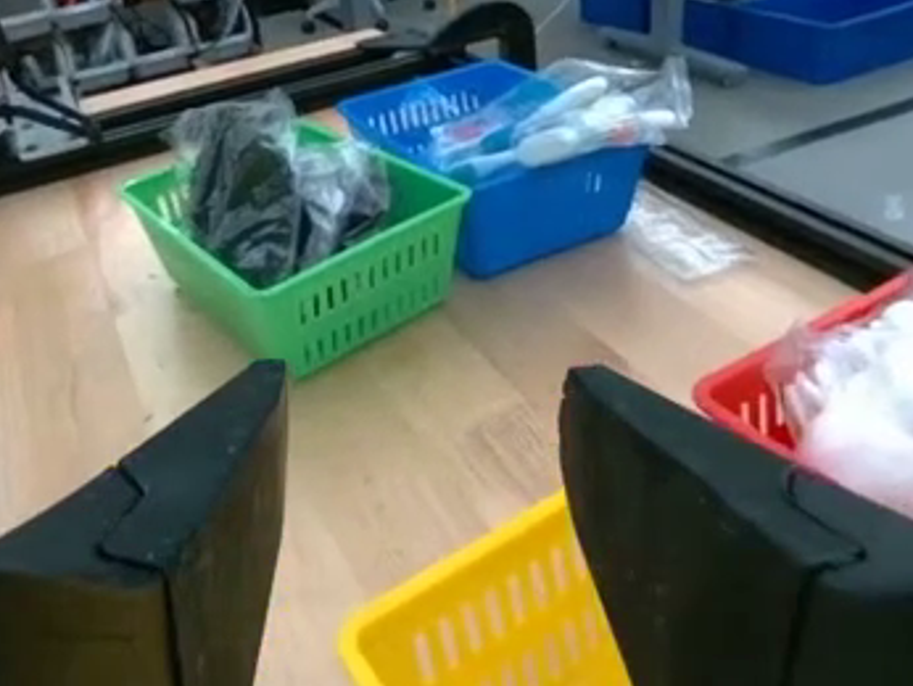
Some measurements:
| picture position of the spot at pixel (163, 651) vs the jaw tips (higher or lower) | lower |
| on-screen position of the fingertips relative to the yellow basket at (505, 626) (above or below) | above |
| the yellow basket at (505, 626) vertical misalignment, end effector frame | down: 4 in |
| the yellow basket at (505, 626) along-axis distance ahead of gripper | 3 in |
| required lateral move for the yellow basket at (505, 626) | right |
